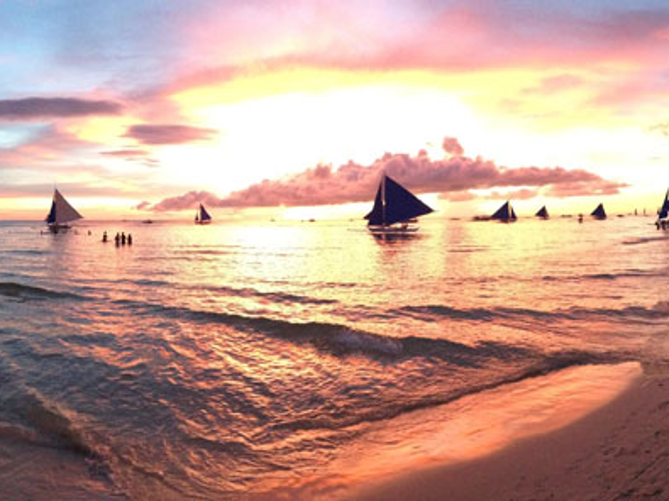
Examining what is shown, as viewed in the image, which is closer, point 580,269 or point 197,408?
point 197,408

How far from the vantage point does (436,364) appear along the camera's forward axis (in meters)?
10.3

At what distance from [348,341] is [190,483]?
269 inches

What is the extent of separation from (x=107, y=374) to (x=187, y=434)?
3.80 meters

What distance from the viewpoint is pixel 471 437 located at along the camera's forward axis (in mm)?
6526

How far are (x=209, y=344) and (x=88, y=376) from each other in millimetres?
3006

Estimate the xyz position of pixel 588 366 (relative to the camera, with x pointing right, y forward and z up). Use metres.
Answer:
(4.35, 9.30, -1.98)

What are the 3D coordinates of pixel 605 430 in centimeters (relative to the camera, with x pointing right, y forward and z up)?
(302, 603, -200)

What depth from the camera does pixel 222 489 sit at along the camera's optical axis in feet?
19.4

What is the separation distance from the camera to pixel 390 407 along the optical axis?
8152 millimetres

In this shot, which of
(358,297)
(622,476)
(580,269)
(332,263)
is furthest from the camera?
(332,263)

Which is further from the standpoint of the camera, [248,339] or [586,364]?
[248,339]

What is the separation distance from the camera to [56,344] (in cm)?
1366

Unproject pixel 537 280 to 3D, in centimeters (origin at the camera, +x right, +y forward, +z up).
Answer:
(880, 2371, -128)

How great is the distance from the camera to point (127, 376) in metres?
10.6

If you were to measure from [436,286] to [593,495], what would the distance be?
1866 centimetres

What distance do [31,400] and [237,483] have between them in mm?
4869

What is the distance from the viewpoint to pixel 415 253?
4767 centimetres

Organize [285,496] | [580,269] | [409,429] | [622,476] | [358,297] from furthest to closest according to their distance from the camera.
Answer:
[580,269]
[358,297]
[409,429]
[285,496]
[622,476]

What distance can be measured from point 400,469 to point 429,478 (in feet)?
1.36

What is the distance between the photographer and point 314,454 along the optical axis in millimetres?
6638

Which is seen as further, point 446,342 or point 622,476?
point 446,342

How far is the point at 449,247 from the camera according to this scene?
5530cm
